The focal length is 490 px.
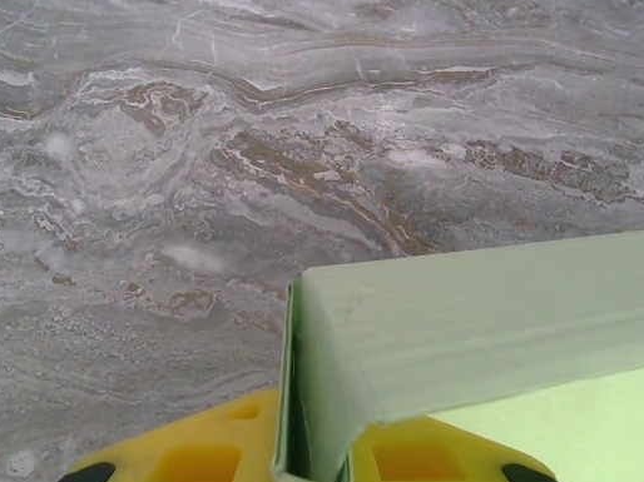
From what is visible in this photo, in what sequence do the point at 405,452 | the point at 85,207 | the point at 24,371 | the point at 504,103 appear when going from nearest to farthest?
1. the point at 405,452
2. the point at 24,371
3. the point at 85,207
4. the point at 504,103

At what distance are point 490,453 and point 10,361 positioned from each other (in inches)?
8.46

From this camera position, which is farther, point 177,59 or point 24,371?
point 177,59

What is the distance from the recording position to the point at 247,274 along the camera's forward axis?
0.254 m

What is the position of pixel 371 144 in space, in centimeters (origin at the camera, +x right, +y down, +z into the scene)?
(3.2, -6.3, 32.3)

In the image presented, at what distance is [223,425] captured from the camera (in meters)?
0.074

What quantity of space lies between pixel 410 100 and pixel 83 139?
221 millimetres

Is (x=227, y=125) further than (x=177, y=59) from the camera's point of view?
No

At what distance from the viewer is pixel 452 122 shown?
1.149ft

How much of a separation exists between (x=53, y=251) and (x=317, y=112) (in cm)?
18.5

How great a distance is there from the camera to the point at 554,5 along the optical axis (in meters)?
0.473

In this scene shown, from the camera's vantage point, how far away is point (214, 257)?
256mm

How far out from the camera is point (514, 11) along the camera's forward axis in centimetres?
45.3

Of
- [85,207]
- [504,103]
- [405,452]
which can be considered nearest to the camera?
[405,452]

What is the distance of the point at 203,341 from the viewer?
0.756 ft

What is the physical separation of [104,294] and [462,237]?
199 millimetres

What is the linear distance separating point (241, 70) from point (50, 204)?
16.0 cm

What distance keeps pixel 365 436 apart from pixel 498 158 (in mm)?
301

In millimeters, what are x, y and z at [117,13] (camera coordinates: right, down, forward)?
(-153, -171, 356)

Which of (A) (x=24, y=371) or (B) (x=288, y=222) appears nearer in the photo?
(A) (x=24, y=371)

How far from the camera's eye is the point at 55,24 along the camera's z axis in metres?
0.337

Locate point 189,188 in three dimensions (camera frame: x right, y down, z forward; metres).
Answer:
(-0.076, -0.030, 0.278)

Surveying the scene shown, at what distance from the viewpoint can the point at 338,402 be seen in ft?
0.205
